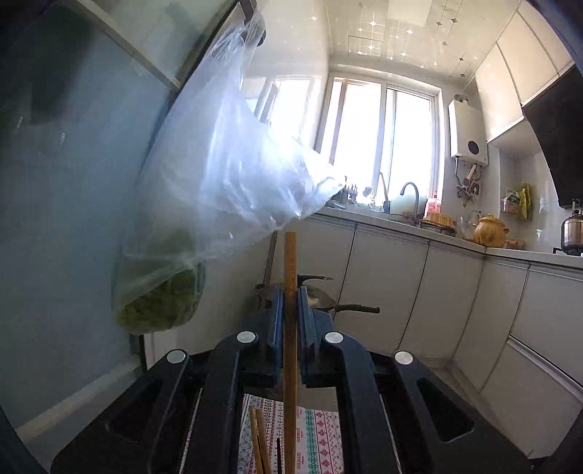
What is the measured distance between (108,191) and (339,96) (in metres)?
2.105

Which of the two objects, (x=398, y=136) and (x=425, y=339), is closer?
(x=425, y=339)

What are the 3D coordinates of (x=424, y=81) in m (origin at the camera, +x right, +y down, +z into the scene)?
(1.232, -1.450, 1.425)

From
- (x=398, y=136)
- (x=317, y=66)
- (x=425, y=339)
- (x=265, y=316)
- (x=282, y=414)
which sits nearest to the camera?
(x=265, y=316)

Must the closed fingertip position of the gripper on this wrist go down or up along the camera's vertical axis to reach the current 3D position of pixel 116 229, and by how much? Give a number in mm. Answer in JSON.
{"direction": "up", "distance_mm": 45}

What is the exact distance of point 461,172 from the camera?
1361 mm

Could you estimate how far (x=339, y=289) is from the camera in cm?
108.1

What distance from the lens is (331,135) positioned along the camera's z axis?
68.98 inches

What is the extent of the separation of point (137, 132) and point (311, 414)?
0.595 metres

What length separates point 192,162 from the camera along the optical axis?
148mm

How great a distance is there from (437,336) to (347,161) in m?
1.439

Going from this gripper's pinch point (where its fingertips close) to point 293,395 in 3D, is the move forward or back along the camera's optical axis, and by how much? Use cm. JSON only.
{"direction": "back", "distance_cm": 2.6}

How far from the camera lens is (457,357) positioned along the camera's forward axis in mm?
902

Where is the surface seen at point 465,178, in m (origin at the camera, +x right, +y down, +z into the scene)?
(1.369, -0.469, 1.333)

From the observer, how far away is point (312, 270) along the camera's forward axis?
1106mm

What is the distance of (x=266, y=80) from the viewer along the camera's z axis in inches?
25.07

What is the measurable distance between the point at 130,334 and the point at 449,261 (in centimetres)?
127.6

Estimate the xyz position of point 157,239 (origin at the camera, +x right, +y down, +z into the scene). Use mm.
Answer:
(-98, 1, 144)

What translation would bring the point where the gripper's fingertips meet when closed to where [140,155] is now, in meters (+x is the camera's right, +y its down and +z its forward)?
(-0.178, -0.133, 0.078)

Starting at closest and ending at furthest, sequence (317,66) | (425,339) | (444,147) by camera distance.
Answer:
(425,339), (317,66), (444,147)

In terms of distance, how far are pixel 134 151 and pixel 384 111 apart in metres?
2.037

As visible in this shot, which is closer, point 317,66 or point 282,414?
point 282,414

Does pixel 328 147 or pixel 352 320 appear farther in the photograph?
pixel 328 147

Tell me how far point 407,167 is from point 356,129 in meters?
0.540

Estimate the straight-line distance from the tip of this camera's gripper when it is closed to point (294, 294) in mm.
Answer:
13

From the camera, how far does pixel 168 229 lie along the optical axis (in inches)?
5.74

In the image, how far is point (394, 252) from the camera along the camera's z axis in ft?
3.364
